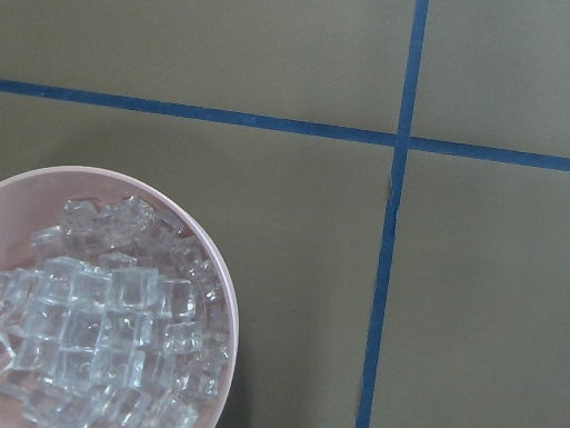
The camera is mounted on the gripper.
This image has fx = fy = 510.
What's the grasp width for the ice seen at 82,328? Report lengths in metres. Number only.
0.022
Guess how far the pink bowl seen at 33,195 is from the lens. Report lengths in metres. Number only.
0.326
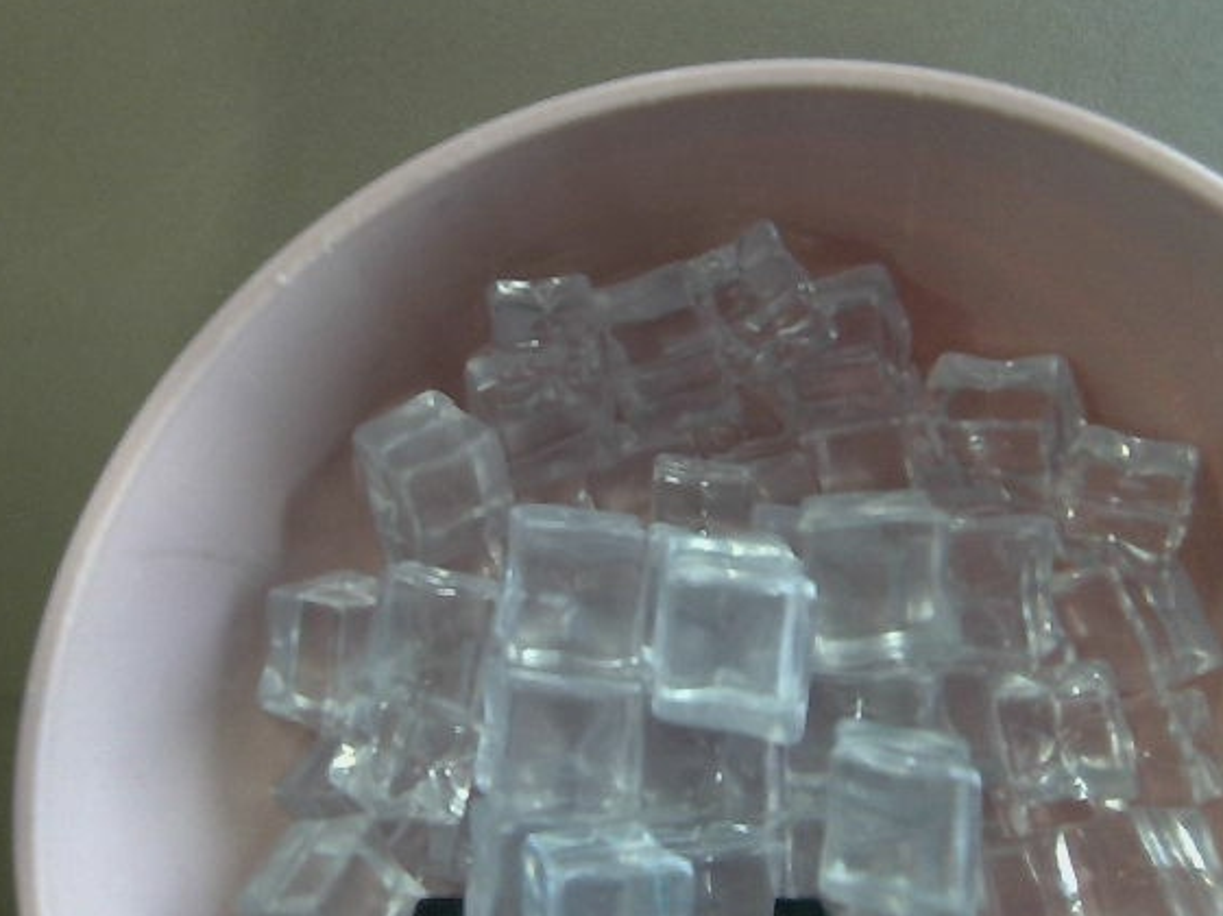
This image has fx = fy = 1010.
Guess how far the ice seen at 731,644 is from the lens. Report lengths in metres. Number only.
0.147
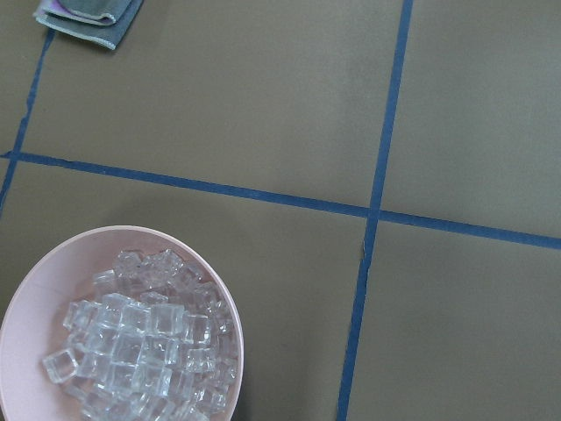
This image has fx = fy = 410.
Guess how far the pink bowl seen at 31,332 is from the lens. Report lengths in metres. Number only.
0.351
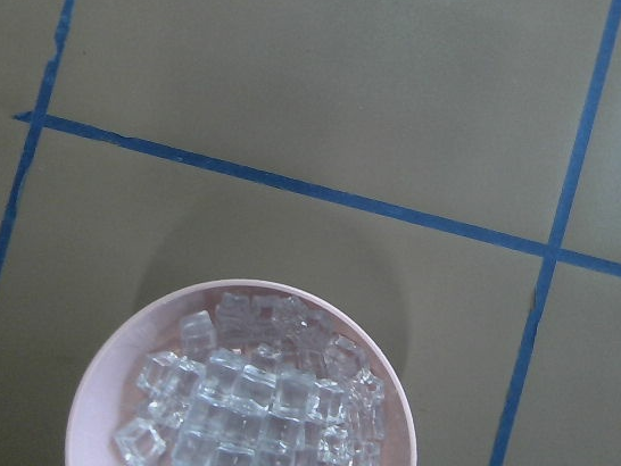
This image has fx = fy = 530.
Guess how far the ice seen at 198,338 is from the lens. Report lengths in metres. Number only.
0.354
